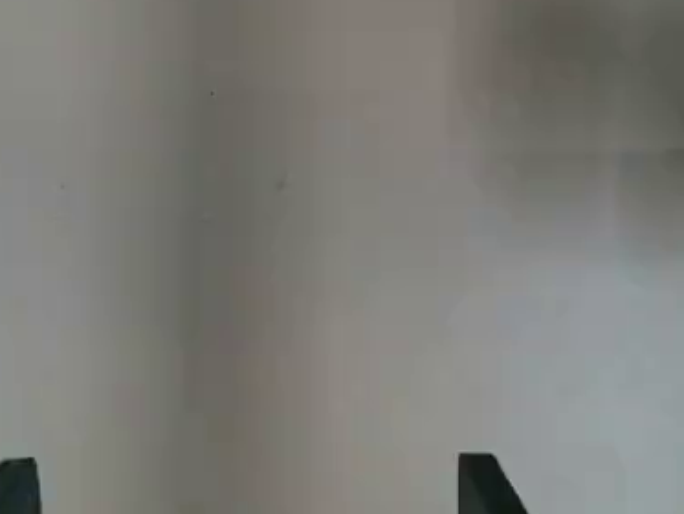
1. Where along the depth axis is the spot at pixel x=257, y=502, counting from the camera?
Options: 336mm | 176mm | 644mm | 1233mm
644mm
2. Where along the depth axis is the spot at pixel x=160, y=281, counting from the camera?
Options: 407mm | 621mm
621mm
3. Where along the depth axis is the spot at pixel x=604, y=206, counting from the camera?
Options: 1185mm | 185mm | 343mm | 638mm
638mm
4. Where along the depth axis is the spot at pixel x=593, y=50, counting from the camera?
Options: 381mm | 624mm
624mm
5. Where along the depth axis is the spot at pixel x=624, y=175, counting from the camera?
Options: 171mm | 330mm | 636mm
636mm
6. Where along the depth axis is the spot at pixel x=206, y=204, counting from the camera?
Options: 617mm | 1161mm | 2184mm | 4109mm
617mm
